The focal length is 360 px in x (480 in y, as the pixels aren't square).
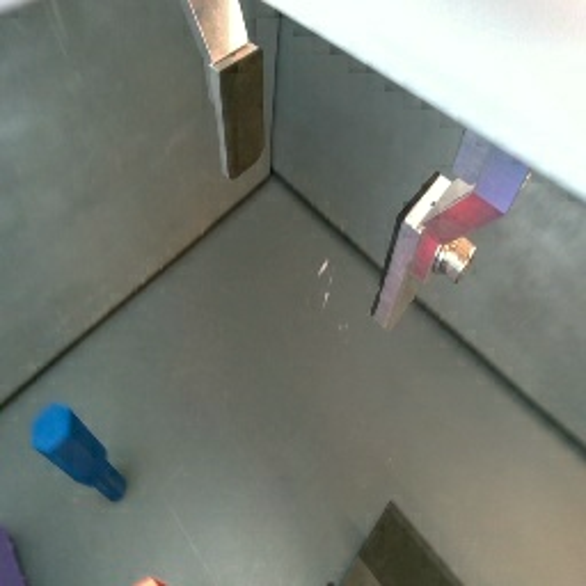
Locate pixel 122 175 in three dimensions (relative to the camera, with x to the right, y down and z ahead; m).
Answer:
(-0.161, -0.089, 0.351)

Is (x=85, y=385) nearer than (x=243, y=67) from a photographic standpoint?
No

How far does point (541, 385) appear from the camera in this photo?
0.304 meters

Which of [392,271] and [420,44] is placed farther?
[392,271]

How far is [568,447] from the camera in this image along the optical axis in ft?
0.969

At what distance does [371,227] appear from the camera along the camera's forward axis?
0.382m

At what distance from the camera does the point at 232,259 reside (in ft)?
1.276

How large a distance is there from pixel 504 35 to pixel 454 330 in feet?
1.017

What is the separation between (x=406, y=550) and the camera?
23.5 cm

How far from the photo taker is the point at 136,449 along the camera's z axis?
0.296 metres

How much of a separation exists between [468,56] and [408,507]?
0.269 m

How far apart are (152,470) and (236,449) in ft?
0.226

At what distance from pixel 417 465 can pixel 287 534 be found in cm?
11.3

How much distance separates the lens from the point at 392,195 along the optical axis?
1.184 ft

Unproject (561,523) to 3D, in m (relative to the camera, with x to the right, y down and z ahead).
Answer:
(0.209, 0.130, 0.270)

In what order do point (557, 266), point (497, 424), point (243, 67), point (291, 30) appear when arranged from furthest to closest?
point (291, 30) → point (497, 424) → point (557, 266) → point (243, 67)

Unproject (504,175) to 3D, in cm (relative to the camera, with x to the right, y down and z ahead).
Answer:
(5.4, -2.2, 8.7)

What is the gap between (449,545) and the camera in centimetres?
26.3

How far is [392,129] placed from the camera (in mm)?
343

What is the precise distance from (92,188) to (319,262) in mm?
230

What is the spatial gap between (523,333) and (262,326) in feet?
0.764

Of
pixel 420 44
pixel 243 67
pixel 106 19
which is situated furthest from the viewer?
pixel 106 19

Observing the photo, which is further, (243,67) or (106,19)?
(106,19)
